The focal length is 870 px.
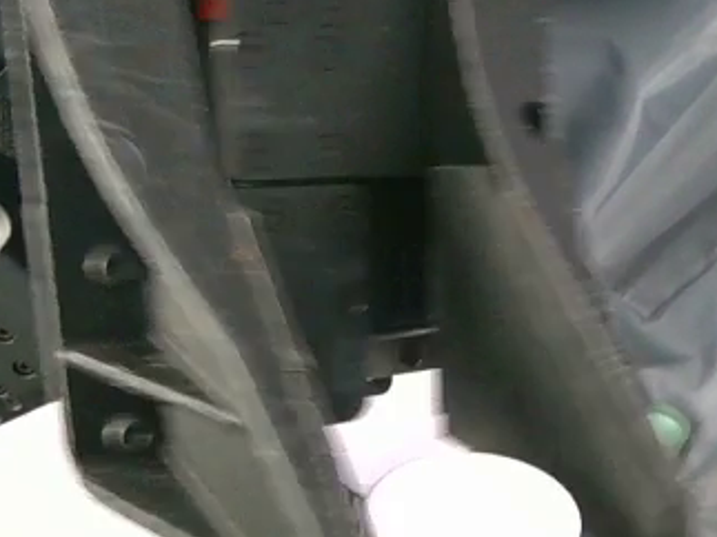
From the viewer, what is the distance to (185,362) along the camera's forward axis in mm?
128

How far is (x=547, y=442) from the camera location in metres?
0.139

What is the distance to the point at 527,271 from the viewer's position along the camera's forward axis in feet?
0.454

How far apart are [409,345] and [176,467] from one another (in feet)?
0.202

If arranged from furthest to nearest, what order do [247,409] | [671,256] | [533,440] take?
[671,256], [533,440], [247,409]

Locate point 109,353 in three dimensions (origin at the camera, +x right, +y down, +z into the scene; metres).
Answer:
(-0.037, 0.013, 0.138)

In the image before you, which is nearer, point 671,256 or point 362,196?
point 362,196

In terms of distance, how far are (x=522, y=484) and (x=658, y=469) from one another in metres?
0.026

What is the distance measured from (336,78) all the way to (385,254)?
0.035 meters

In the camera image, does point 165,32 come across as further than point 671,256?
No

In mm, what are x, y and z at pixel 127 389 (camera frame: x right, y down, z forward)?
(-35, 19, 137)

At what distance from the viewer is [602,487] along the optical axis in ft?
0.411

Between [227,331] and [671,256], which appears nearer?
[227,331]

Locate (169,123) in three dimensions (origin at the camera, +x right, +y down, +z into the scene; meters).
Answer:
(-0.024, -0.019, 0.121)

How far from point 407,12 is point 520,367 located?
0.227 feet

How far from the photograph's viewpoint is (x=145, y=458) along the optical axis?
14.1cm

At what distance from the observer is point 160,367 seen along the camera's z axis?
135mm

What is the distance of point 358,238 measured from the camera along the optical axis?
0.569 ft

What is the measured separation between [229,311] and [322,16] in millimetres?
69

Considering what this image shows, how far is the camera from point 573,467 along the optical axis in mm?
132

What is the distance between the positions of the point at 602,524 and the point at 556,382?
23 millimetres

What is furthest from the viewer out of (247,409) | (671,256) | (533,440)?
(671,256)

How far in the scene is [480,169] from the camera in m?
0.147
